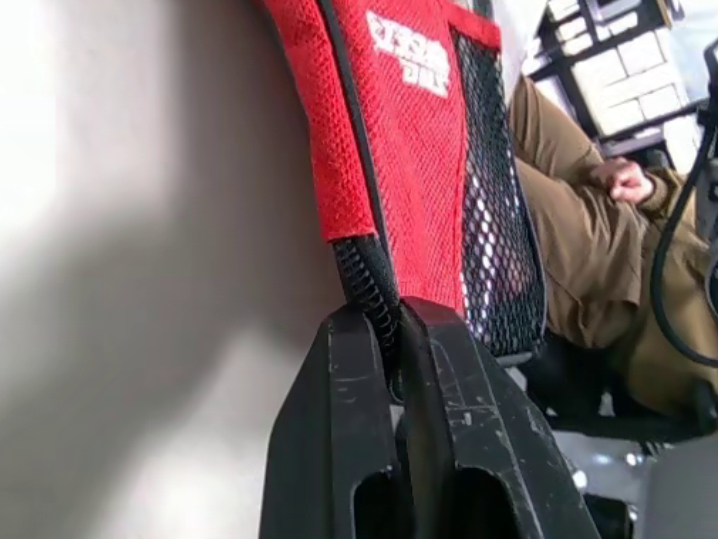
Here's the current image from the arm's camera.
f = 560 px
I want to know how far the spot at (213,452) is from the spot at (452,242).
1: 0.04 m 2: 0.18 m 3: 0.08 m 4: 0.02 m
3
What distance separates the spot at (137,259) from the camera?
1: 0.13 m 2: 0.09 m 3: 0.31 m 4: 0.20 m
1
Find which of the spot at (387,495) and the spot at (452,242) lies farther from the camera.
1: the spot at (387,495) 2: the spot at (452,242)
2
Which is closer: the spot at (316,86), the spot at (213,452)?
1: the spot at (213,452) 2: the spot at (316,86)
2
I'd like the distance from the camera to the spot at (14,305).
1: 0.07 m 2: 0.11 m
2
